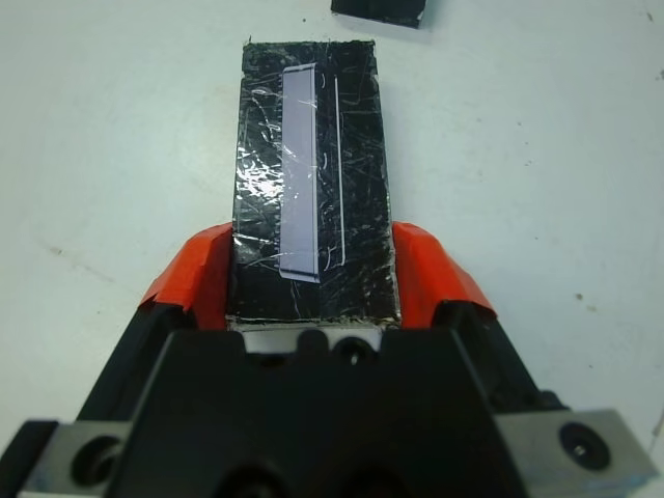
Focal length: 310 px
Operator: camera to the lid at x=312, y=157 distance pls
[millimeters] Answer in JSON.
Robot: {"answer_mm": 118}
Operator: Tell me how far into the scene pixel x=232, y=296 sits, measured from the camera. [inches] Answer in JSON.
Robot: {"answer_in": 4}
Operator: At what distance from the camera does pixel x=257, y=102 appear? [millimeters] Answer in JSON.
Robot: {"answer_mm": 125}
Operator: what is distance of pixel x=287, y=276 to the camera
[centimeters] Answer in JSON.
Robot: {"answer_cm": 11}
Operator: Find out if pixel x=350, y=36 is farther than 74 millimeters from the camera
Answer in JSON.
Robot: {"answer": true}
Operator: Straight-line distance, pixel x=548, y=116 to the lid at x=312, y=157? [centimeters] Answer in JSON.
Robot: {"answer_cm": 13}
